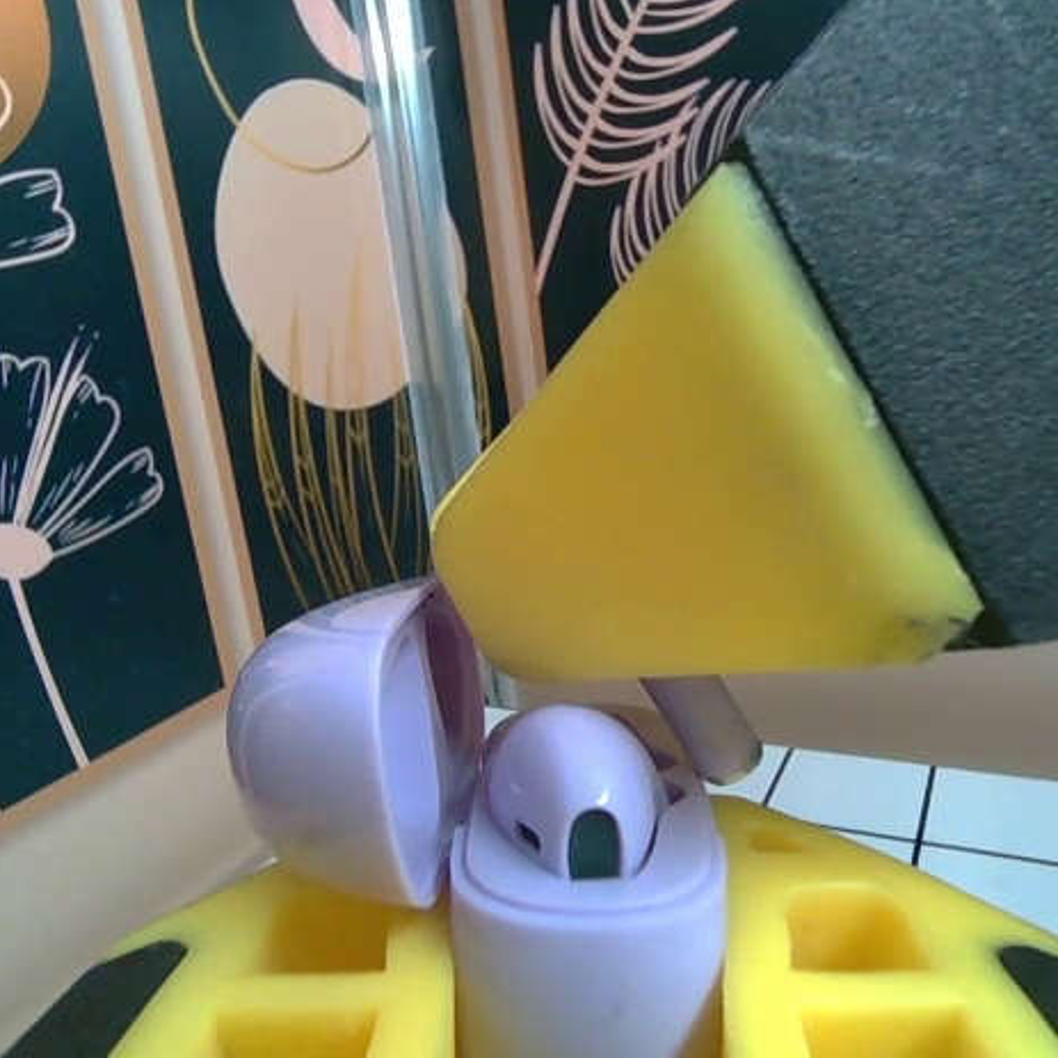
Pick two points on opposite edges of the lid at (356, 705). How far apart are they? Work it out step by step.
Real size ≈ 2.3 cm
Edges: (356, 597), (356, 894)
Size in the image = 894 − 597 = 297 px
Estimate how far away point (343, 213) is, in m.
0.720
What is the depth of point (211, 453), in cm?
60.8
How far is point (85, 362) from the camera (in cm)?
52.5
